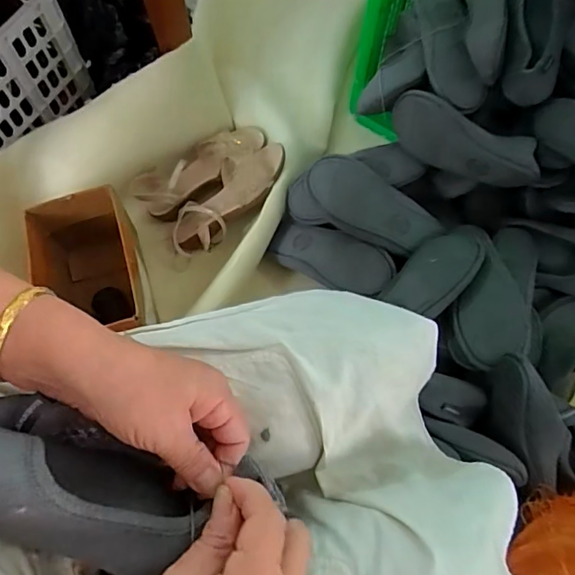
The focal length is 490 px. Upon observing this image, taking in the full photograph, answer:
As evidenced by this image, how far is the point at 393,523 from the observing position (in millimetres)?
344

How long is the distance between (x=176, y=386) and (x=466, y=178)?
2.147 feet

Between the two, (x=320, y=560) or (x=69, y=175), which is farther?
(x=69, y=175)

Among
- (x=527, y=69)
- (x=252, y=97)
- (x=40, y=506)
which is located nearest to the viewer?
(x=40, y=506)

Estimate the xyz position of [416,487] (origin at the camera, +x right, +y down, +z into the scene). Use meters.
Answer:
(0.100, 0.155, 0.383)

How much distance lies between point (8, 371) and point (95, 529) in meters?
0.10

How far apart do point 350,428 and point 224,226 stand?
0.56 metres

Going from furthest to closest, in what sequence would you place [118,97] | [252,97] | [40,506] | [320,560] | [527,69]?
[252,97] > [118,97] > [527,69] > [320,560] > [40,506]

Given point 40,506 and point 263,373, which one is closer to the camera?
point 40,506

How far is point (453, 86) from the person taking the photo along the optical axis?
0.76m

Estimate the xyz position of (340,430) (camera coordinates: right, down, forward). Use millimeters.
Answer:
(39, 107, 368)

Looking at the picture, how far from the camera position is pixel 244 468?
304 mm

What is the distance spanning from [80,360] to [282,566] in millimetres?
156

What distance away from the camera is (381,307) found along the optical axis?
417 mm

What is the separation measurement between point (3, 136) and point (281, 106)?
1.655ft

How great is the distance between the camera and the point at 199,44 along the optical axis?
2.533ft

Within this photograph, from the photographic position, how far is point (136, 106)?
2.651 feet

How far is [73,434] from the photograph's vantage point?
32.8cm

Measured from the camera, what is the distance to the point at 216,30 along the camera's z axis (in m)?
0.96

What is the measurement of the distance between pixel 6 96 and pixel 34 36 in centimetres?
10.3

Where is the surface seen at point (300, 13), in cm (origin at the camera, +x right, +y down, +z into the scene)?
(2.6, -55.3, 99.5)

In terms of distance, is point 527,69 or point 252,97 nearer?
point 527,69

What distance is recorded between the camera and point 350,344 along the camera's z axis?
1.241 ft
